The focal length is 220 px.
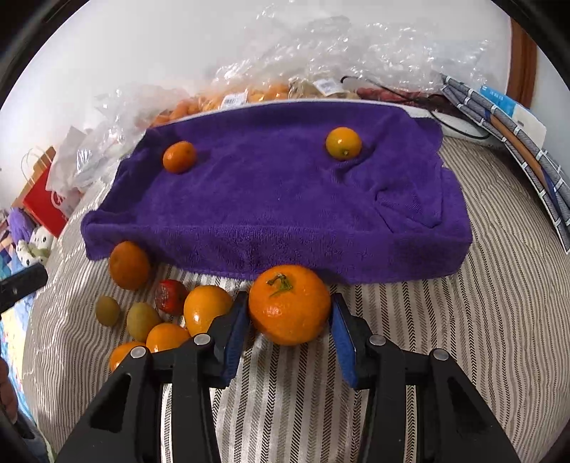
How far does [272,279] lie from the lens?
0.103 m

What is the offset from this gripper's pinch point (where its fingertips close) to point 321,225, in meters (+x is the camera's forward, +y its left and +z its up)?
(0.025, -0.021, 0.048)

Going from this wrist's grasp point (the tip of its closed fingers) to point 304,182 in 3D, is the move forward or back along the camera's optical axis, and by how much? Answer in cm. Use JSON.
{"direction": "forward", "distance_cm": 5.5}

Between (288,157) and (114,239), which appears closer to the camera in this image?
(114,239)

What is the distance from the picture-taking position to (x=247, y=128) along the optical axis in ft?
0.839

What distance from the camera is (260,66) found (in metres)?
0.301

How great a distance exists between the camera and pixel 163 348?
96mm

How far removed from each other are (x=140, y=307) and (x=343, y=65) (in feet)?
1.291

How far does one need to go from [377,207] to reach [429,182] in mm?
50

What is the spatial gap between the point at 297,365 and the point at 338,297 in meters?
0.045

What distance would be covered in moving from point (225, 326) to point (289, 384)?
0.053 m

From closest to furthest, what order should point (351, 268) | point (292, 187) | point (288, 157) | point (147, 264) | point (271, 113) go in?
point (351, 268)
point (147, 264)
point (292, 187)
point (288, 157)
point (271, 113)

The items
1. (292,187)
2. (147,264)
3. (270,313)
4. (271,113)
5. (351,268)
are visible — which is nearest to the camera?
(270,313)

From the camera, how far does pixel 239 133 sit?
25.7 centimetres

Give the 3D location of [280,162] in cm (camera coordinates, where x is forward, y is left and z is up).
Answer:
(20.7, 0.9, 7.9)

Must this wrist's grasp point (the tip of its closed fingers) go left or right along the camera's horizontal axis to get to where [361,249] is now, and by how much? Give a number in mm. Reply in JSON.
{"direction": "right", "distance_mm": 36}

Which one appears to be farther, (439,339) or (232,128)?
(232,128)

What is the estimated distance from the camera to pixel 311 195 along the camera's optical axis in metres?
0.174

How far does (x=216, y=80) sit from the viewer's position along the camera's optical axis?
320mm

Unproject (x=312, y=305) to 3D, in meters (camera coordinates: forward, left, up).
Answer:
(0.096, -0.011, -0.029)

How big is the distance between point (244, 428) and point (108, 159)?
467 mm

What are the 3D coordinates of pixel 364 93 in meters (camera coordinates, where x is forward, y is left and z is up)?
(0.289, -0.126, 0.247)

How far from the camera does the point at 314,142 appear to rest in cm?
21.7

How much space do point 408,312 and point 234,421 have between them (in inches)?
4.77

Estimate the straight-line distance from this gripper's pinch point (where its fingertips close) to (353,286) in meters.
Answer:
0.040

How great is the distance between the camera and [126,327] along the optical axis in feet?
0.426

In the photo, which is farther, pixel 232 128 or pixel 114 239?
pixel 232 128
